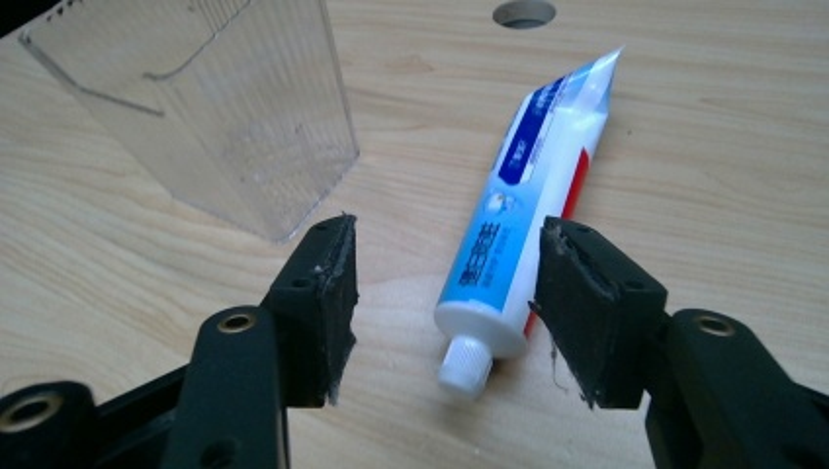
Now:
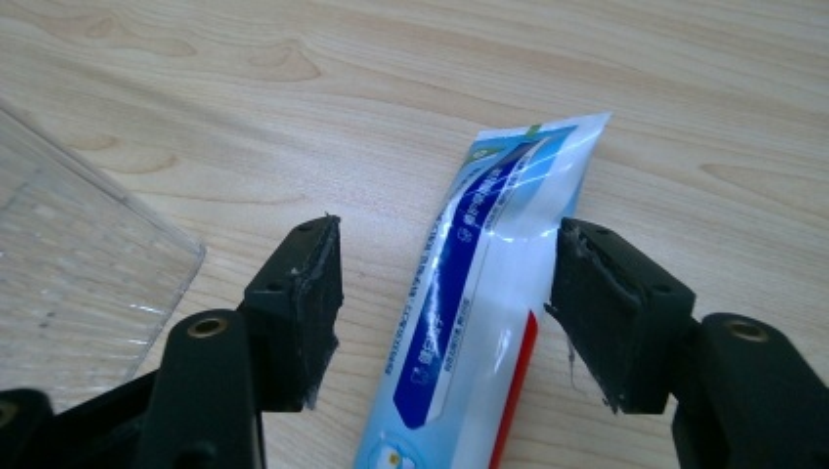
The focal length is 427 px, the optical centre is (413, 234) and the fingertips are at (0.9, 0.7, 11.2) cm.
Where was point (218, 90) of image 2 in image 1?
[366, 80]
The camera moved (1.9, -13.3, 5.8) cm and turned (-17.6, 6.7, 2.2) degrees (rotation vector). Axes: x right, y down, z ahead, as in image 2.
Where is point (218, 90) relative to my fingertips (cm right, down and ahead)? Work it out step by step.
Same point in image 1: (366, 80)
Lens distortion: small
Without the rotation = (366, 80) rotated by (17.6, -6.7, -2.2) degrees = (290, -96)
Disparity in y = -96 - 90 = -186 px
Pixels from centre = -96 - 234 = -330 px
Depth = (focal length * move down - pixels from centre * move ahead) / disparity = (427 * (-13.3) - (-330) * 5.8) / (-186) = (-5679.1 - (-1914)) / (-186) = -3765.1 / (-186) = 20.2 cm
Right of the camera = (x - centre x) * depth / focal length = (218 - 413) * 20.2 / 427 = -9.2 cm
Down from the camera = (y - centre y) * depth / focal length = (90 - 234) * 20.2 / 427 = -6.8 cm
From the fingertips = (right, down, depth) - fingertips = (-9.2, -6.8, 20.2) - (0.9, 0.7, 11.2) = (-10.1, -7.5, 9.0) cm
Would closing now pinch that exact spot? no
